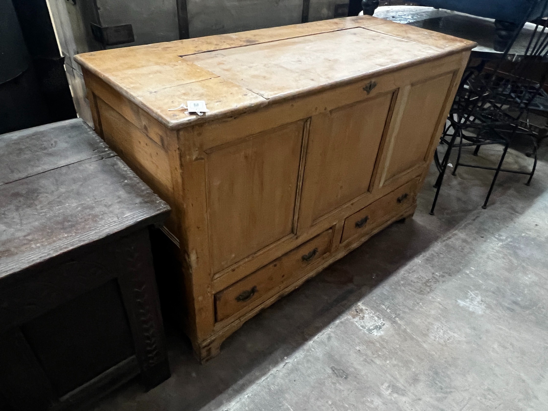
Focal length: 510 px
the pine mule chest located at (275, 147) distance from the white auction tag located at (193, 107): 0.34 m
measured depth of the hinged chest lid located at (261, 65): 1.66 m
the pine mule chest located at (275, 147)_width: 1.16 m
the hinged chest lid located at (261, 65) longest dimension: 1.25 m
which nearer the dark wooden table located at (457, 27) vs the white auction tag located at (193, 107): the white auction tag
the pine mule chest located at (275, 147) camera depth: 1.59 m
